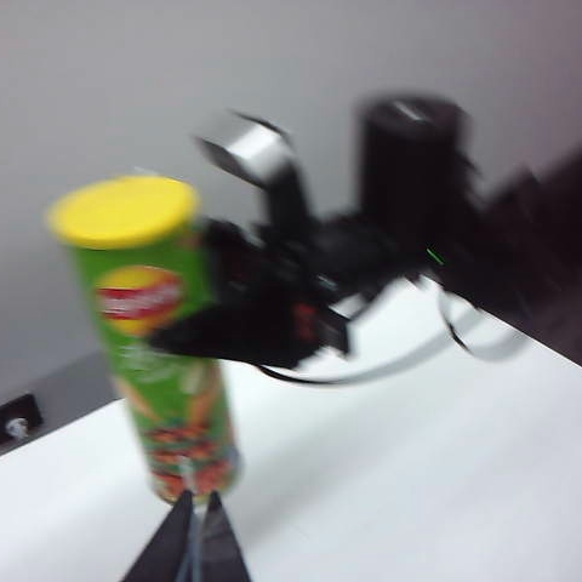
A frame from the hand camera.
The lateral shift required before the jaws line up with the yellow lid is 5.5 centimetres left.
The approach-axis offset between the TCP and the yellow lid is 20.1 centimetres.
